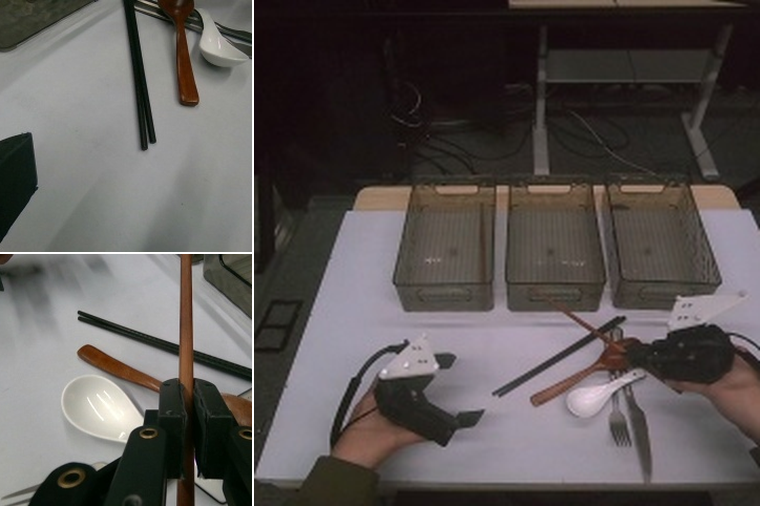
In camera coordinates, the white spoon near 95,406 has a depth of 0.176 metres.
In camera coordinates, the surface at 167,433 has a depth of 0.072 metres.
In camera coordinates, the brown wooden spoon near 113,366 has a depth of 0.200 metres.
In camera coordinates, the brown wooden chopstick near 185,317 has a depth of 0.121 metres.
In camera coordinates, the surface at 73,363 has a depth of 0.225 metres.
